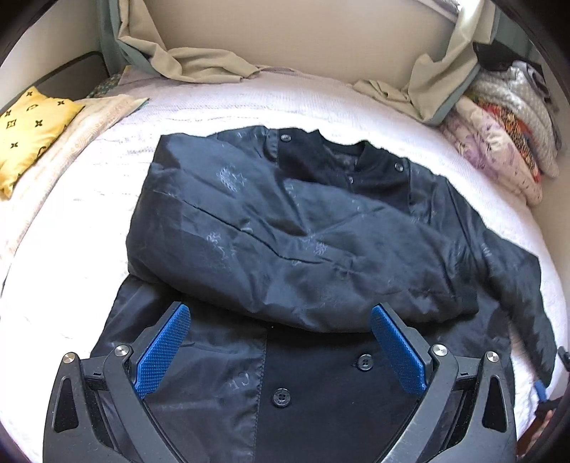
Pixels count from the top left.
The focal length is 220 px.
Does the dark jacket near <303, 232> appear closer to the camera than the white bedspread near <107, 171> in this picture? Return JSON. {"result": true}
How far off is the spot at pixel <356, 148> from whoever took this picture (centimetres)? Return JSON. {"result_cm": 35}
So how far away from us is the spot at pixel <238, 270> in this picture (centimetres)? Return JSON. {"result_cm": 16}
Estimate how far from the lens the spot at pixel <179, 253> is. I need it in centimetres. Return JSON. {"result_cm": 16}
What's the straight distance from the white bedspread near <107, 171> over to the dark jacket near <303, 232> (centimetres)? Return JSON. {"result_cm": 36}
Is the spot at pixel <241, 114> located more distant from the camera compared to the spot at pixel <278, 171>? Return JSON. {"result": true}
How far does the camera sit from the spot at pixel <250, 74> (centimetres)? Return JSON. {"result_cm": 56}
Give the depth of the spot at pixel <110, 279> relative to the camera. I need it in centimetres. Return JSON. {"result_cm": 18}
